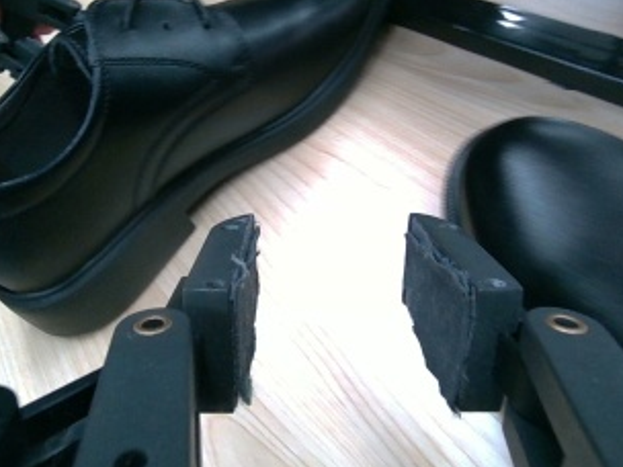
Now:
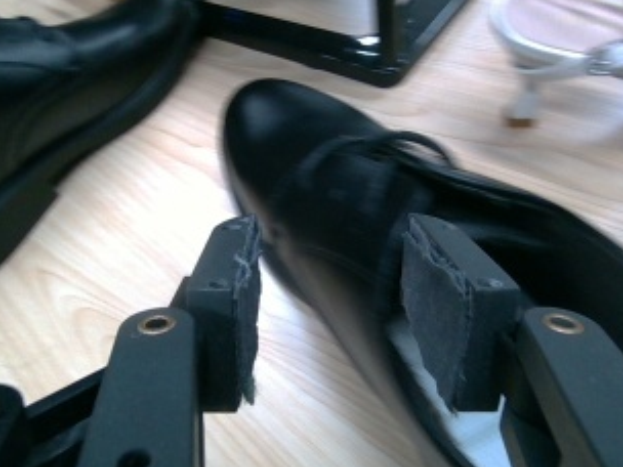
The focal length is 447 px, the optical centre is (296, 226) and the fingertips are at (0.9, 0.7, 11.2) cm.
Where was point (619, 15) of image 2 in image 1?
out of view
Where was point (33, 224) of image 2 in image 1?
[163, 265]
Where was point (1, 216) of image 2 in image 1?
[127, 256]
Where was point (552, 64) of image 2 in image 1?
out of view
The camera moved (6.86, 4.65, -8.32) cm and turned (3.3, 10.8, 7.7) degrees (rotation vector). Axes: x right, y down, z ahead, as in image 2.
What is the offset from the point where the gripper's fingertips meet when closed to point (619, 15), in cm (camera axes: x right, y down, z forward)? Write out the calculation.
Same point in image 1: out of view, so can't triangulate
Depth by eye ≈ 21.1 cm
Right of the camera ≈ 15.5 cm
Down from the camera ≈ -10.1 cm
From the fingertips = (right, down, depth) - fingertips = (15.5, -10.1, 21.1) - (0.9, 0.7, 11.2) = (14.6, -10.8, 9.9) cm
Between the fingers? no
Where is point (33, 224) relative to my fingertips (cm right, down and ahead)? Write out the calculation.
Same point in image 1: (163, 265)
Lens distortion: small
Without the rotation = (163, 265) rotated by (-3.3, -10.8, -7.7) degrees = (72, 320)
Shift in y = 320 - 224 = 96 px
Pixels from centre = 320 - 226 = 94 px
Depth = (focal length · move down - pixels from centre · move ahead) / shift = (447 · 4.65 - 94 · (-8.32)) / 96 = (2078.55 - (-782.08)) / 96 = 2860.63 / 96 = 29.8 cm
Right of the camera = (x - centre x) · depth / focal length = (33 - 296) · 29.8 / 447 = -17.5 cm
Down from the camera = (y - centre y) · depth / focal length = (224 - 226) · 29.8 / 447 = -0.1 cm
From the fingertips = (right, down, depth) - fingertips = (-17.5, -0.1, 29.8) - (0.9, 0.7, 11.2) = (-18.4, -0.8, 18.6) cm
Between the fingers? no
